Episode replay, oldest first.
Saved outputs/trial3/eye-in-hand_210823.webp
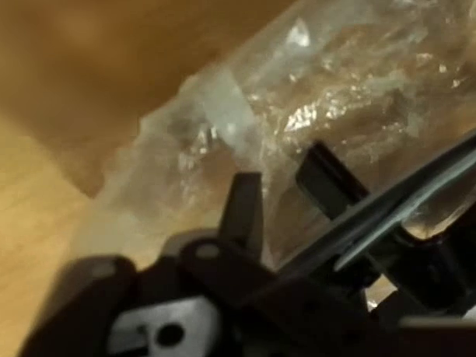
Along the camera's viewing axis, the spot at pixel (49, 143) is 15.7 centimetres out.
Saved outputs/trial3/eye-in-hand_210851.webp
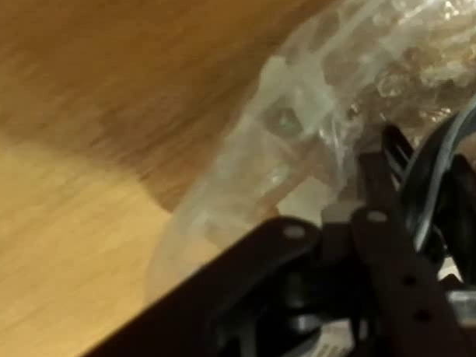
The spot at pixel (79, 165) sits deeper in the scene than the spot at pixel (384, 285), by 5.1 centimetres.
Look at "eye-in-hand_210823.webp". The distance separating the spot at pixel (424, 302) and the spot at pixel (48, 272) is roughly 11.8 centimetres.
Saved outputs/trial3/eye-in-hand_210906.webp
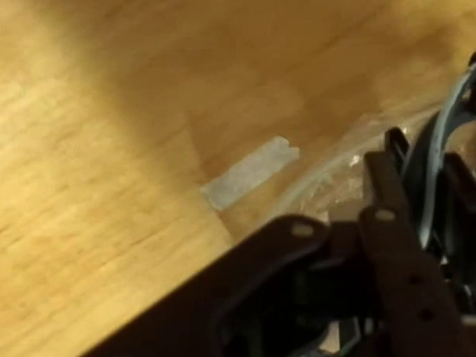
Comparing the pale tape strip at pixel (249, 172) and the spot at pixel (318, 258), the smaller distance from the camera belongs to the spot at pixel (318, 258).
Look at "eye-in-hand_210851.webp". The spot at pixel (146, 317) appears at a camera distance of 9.8 centimetres.
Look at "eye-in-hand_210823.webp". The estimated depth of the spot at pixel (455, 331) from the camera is 9.2 centimetres.
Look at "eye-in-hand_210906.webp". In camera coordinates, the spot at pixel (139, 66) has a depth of 21.2 centimetres.
